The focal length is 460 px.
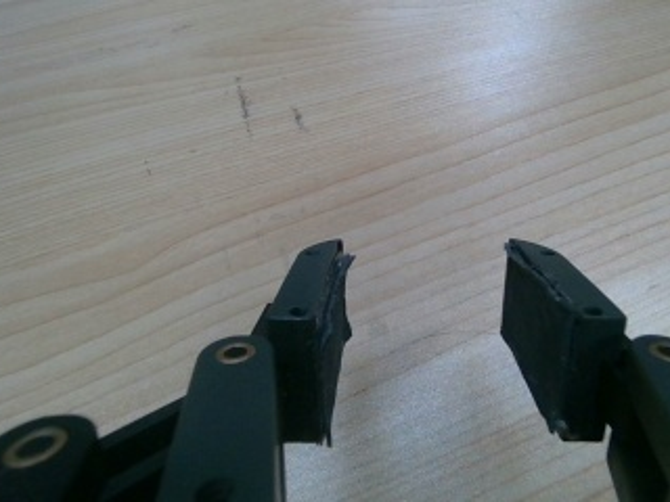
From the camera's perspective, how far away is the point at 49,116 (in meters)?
0.217

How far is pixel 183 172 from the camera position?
18.6cm

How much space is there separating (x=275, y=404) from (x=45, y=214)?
0.164m

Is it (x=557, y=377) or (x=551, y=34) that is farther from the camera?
(x=551, y=34)

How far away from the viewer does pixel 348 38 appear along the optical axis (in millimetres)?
222

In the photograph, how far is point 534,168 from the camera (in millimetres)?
163

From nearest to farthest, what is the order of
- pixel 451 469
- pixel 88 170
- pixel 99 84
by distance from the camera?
pixel 451 469
pixel 88 170
pixel 99 84

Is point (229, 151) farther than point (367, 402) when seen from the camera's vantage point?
Yes

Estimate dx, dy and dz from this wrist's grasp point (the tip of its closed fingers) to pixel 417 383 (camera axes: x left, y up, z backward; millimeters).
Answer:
(-3, -36, -18)

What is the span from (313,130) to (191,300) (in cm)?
8.4

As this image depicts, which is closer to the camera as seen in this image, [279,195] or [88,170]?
[279,195]

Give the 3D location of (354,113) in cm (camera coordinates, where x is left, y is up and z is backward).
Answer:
(-0.9, 5.8, -19.2)

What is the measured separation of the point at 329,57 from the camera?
215 millimetres

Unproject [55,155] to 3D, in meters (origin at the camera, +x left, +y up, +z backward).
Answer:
(0.117, 0.040, -0.202)

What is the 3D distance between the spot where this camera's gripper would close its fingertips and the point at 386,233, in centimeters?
4.8

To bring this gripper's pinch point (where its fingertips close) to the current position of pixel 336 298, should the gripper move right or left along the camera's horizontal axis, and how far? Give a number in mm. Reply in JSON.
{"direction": "left", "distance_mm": 21}

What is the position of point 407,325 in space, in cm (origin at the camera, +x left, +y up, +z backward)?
(-2.2, -2.3, -13.8)

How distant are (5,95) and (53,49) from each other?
0.119ft

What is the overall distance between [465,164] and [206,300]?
10.5 cm

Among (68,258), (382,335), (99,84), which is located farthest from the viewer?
(99,84)

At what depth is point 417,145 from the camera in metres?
0.177

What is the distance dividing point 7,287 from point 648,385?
19.0 cm

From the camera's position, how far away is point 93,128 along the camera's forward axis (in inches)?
8.21

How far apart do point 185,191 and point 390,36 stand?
123 mm

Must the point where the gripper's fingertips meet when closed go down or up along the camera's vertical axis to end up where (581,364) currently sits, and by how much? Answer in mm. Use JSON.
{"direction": "down", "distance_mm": 17}

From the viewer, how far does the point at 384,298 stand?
0.472ft

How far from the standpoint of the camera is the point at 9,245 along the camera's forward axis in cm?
17.8
